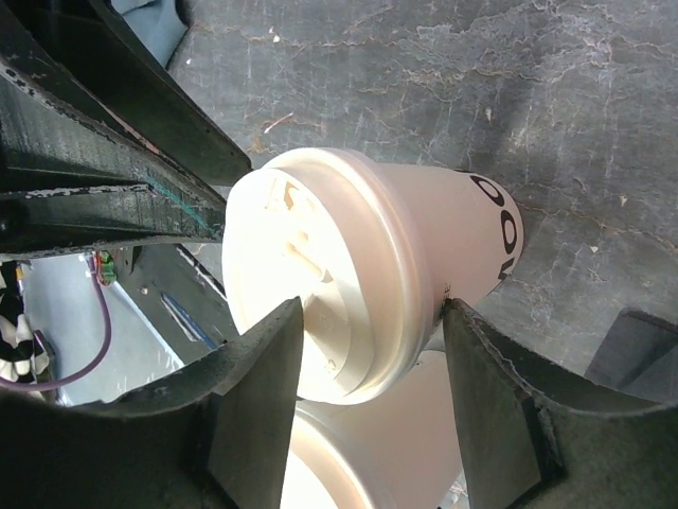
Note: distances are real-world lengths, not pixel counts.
**Tell me how far it is between point (653, 173) and point (438, 387). Tell me briefly.**
From point (653, 173) to point (438, 387) it is 13.6 cm.

**How far into the scene is point (484, 266), counting from the camera? Tell me briefly.**
Looking through the camera, point (484, 266) is about 16.9 cm away.

**Compare point (58, 239) with point (207, 94): which one is closer to the camera? Answer in a sentence.**
Of point (207, 94) and point (58, 239), the one nearer the lens is point (58, 239).

**Point (438, 387) vs point (653, 173): is the first one nearer the camera? (Y/N)**
N.

**Depth to point (614, 262), please. Tell me briefly.**
The camera sees point (614, 262) at a depth of 18.8 cm.

**I want to know how far point (503, 466) is from the camera. Tell me briefly.**
The camera sees point (503, 466) at a depth of 7.5 cm.

**Could you tell me how far apart point (503, 466) and point (207, 94) really are? Answer in a sentence.**
The segment joining point (503, 466) and point (207, 94) has a length of 36.2 cm.

**How far does point (58, 239) sit from point (614, 262)? Tell me briefly.**
As the crow flies, point (614, 262) to point (58, 239) is 21.6 cm.

